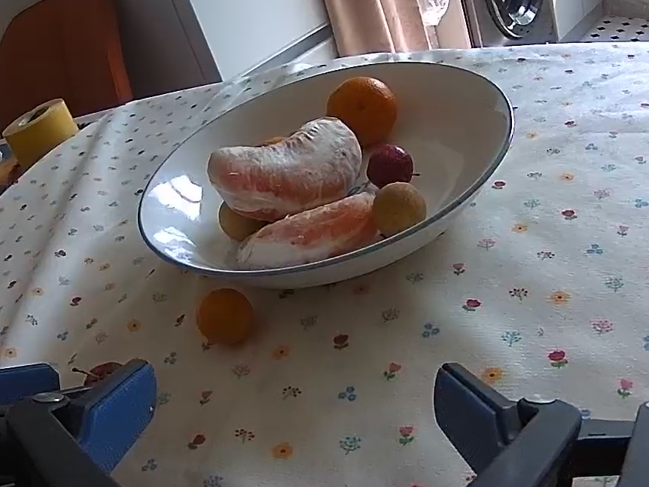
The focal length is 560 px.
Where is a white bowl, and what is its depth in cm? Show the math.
Position in the image: (455, 119)
Opposite edges: (144, 239), (512, 116)
Size in the image = √((512 - 144)² + (239 - 116)²) = 388 px
True size ≈ 19.4 cm
Distance = focal length · true size / size in the image = 560 · 19.4 / 388 = 28.0 cm
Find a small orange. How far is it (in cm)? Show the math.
Position in the image: (362, 102)
Opposite edges: (339, 85), (390, 129)
Size in the image = √((390 - 339)² + (129 - 85)²) = 67 px
True size ≈ 4.1 cm
Distance = focal length · true size / size in the image = 560 · 4.1 / 67 = 34.3 cm
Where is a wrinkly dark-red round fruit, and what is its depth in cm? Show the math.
Position in the image: (391, 163)
Opposite edges: (366, 169), (413, 159)
Size in the image = √((413 - 366)² + (169 - 159)²) = 48 px
True size ≈ 2.5 cm
Distance = focal length · true size / size in the image = 560 · 2.5 / 48 = 29.2 cm
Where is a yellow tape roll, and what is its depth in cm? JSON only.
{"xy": [41, 129], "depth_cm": 55.2}
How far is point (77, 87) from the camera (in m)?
1.122
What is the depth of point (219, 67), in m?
1.052
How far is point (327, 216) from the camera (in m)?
0.258
